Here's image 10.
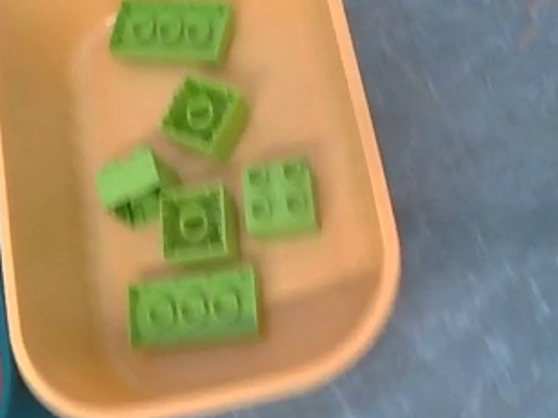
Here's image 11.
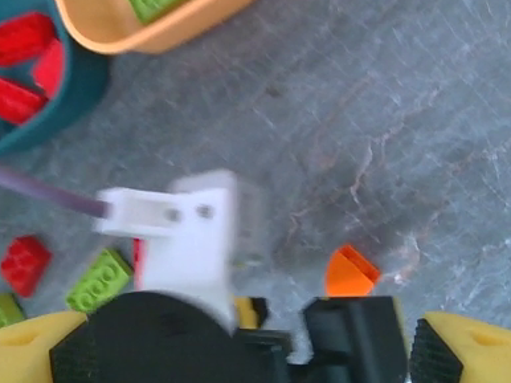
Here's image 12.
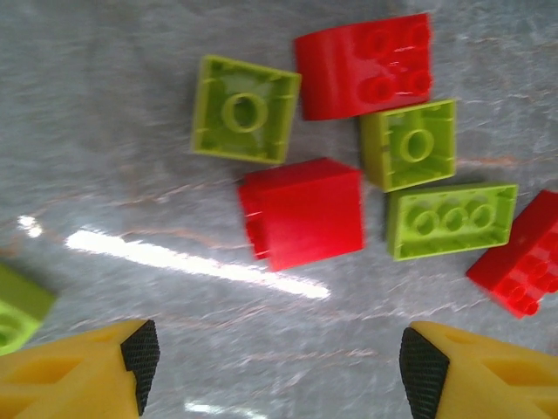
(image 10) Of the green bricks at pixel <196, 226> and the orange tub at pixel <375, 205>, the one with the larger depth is the green bricks.
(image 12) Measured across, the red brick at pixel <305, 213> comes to 5cm.
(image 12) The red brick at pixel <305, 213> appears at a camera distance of 12cm.
